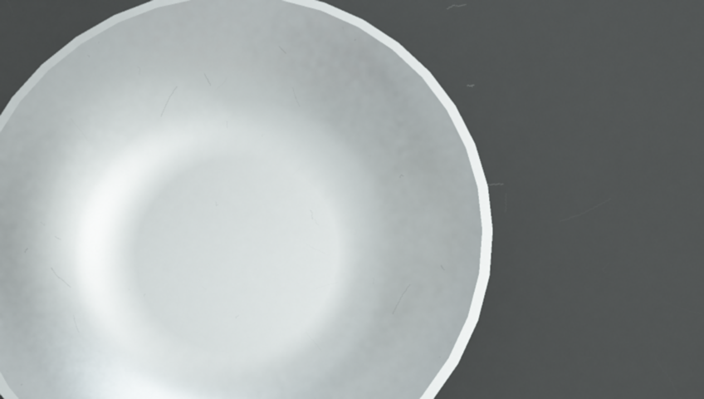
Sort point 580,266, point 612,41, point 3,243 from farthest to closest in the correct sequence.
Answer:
point 612,41
point 580,266
point 3,243

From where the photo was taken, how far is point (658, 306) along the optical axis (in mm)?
336

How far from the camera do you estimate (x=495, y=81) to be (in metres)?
0.36

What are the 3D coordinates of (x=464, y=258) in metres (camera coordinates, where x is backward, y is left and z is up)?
(-0.313, -0.035, -0.018)

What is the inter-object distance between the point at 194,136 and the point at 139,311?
0.06m

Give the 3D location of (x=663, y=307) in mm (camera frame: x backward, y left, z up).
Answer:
(-336, -103, -36)

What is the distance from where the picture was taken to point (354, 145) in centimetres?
34.5

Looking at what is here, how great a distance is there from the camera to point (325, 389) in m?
0.32

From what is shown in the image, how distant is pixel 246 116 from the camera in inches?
13.82

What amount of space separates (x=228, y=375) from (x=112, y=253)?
0.187 feet

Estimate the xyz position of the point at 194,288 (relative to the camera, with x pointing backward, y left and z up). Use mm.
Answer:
(-335, 52, -29)

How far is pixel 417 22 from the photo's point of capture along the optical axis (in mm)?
369

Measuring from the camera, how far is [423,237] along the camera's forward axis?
1.077ft

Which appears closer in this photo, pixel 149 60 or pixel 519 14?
pixel 149 60

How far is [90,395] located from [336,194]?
0.10 m

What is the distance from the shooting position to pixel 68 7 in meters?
0.37

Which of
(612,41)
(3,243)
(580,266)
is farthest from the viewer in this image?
(612,41)

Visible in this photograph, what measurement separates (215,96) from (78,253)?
0.230 ft

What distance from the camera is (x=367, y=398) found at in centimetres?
30.9

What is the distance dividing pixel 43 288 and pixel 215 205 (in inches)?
2.43

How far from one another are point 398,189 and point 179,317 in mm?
83

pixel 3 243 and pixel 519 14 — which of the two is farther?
pixel 519 14

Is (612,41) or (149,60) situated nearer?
(149,60)
